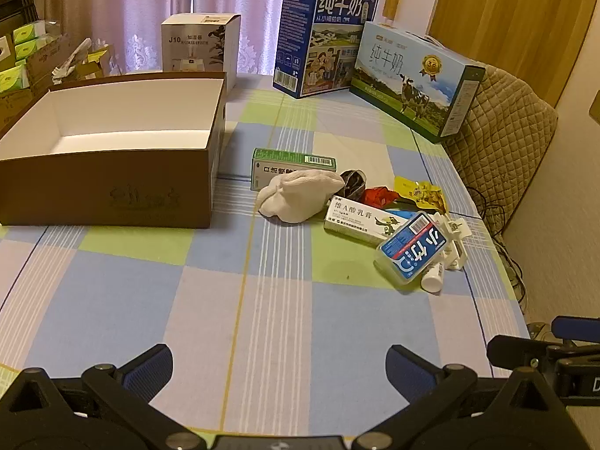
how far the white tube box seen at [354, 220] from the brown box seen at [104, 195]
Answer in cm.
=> roughly 30.2 centimetres
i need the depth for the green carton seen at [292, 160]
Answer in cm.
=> roughly 41.7 centimetres
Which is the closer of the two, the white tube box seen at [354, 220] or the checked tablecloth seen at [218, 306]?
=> the checked tablecloth
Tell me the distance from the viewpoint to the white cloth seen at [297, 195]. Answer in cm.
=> roughly 38.1 centimetres
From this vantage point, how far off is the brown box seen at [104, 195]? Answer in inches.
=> roughly 13.2 inches
